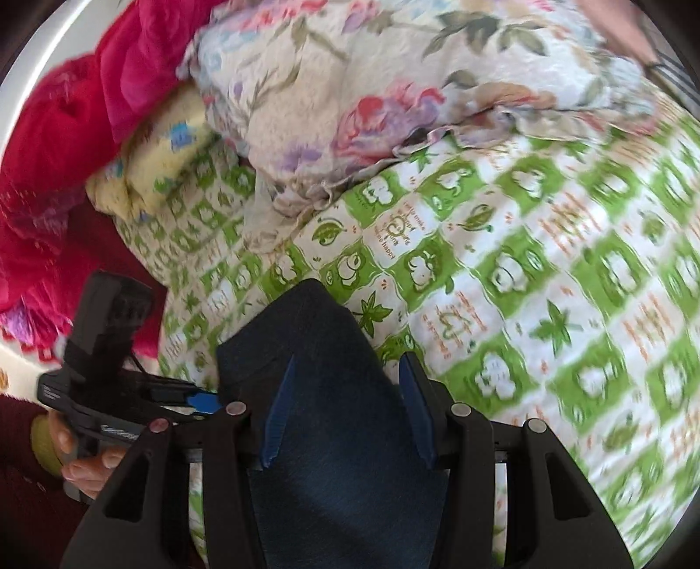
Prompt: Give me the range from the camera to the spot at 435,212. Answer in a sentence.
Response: The spot at 435,212 sits 16.9 cm from the camera.

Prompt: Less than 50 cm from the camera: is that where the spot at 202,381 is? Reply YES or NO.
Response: YES.

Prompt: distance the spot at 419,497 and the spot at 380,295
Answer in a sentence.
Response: Going straight from the spot at 419,497 to the spot at 380,295 covers 12.9 cm.

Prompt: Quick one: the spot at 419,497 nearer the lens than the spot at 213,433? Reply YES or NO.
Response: NO.

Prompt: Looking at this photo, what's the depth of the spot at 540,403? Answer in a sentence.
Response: In camera coordinates, the spot at 540,403 has a depth of 10.4 cm.

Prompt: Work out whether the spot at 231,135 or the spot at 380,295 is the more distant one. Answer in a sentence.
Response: Between the spot at 231,135 and the spot at 380,295, the greater distance from the camera belongs to the spot at 231,135.

